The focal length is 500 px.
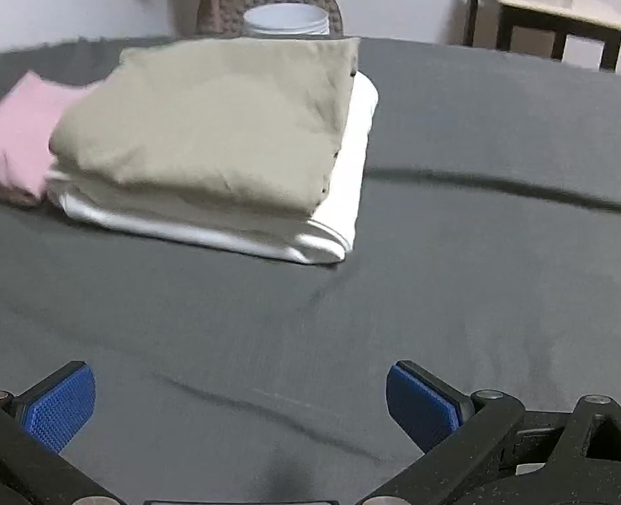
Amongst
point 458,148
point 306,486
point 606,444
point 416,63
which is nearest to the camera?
point 606,444

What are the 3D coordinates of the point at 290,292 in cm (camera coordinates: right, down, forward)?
(-1.2, 2.4, 29.0)

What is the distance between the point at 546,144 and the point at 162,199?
33.4 cm

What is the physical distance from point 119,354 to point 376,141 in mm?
263

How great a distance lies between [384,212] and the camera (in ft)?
1.130

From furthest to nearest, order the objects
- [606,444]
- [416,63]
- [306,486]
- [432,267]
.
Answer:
[416,63]
[432,267]
[306,486]
[606,444]

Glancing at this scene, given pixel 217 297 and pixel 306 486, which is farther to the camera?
pixel 217 297

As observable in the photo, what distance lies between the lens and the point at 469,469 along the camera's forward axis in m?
0.075

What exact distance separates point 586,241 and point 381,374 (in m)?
0.196

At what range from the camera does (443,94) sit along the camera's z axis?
0.473 meters

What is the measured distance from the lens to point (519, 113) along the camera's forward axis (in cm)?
45.2

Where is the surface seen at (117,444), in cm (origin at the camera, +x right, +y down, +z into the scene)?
(-9.1, 9.4, 21.5)

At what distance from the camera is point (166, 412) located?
0.230m

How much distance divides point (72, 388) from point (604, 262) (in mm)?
338

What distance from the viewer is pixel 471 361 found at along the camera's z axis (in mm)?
258

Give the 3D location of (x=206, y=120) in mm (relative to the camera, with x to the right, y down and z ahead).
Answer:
(-70, -91, 330)

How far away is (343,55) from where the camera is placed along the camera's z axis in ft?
1.195

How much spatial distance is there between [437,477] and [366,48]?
558 millimetres

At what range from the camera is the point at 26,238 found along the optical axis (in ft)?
1.041

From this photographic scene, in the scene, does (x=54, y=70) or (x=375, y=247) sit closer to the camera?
(x=375, y=247)

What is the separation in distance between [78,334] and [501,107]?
1.400 ft

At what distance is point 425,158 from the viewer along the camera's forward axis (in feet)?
1.273

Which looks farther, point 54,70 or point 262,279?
point 54,70
